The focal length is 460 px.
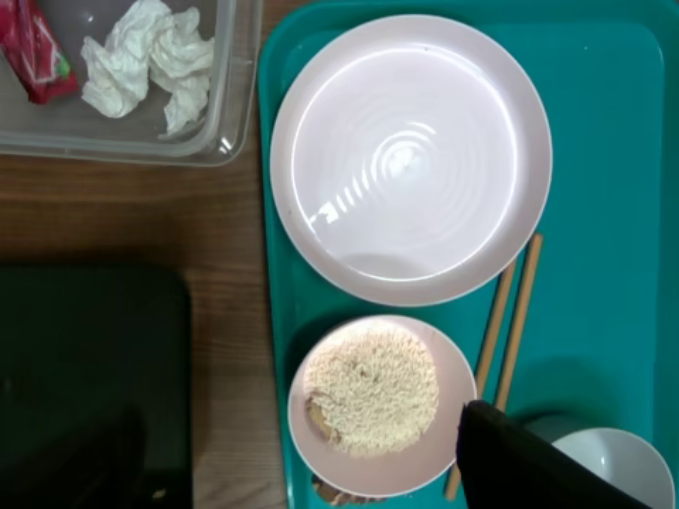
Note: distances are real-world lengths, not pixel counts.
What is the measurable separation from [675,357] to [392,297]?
22.4cm

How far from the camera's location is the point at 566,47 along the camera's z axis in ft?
1.074

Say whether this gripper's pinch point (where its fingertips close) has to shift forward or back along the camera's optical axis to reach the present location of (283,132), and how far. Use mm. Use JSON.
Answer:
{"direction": "forward", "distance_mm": 196}

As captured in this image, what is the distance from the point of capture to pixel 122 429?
3.15 inches

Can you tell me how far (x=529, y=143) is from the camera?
31.5 cm

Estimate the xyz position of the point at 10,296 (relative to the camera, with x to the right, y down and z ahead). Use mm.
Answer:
(-218, 28, 286)

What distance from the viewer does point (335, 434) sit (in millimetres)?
318

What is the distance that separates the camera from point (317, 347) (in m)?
0.299

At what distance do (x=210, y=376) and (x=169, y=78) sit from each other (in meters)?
0.198

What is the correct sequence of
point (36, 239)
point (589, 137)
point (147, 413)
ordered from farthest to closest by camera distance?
point (589, 137), point (147, 413), point (36, 239)

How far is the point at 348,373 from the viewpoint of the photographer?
0.318m

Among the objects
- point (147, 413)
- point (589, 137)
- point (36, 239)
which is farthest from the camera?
point (589, 137)

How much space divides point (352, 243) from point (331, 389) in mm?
101

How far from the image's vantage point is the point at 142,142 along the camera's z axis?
0.946ft

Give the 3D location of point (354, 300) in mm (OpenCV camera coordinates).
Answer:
(10, 32, 324)

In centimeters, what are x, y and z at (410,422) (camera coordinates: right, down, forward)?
(4.9, 11.7, 32.3)

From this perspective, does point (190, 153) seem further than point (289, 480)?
No

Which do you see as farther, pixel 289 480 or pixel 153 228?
pixel 289 480

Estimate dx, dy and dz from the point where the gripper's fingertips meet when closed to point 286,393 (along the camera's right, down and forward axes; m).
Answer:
(-0.030, 0.064, 0.228)

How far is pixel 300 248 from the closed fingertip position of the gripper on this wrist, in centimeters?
20.6

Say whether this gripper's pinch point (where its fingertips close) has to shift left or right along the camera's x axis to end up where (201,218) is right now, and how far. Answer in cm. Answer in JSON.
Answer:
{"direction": "left", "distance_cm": 8.5}

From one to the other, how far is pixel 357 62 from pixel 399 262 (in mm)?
134

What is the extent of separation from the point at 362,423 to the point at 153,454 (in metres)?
0.150

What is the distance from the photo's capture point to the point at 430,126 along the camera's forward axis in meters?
0.313

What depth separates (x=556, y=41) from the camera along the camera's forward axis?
1.068ft

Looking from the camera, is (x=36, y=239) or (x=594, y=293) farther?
(x=594, y=293)

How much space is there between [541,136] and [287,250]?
183mm
